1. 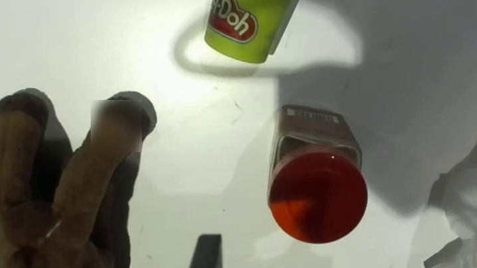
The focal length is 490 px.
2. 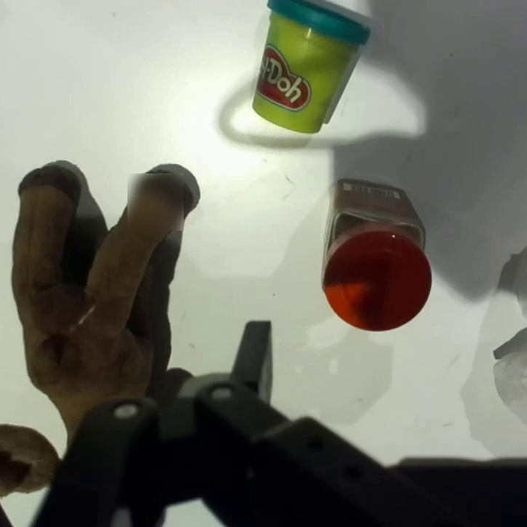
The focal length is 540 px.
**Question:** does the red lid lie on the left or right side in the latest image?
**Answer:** Right

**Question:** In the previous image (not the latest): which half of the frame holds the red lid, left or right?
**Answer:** Right

